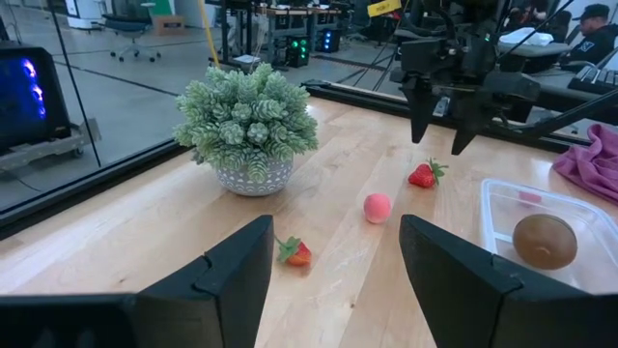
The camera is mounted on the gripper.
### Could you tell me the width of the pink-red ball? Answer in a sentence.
To fit around the pink-red ball, the fingers should spread 2.8 cm.

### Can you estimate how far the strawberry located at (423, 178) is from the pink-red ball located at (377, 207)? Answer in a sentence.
The 3D distance between the pink-red ball located at (377, 207) and the strawberry located at (423, 178) comes to 12.2 cm.

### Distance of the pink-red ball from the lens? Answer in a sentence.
The z-distance from the camera to the pink-red ball is 34.2 cm.

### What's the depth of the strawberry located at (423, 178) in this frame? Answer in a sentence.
From where the picture was taken, the strawberry located at (423, 178) is about 42.8 cm away.

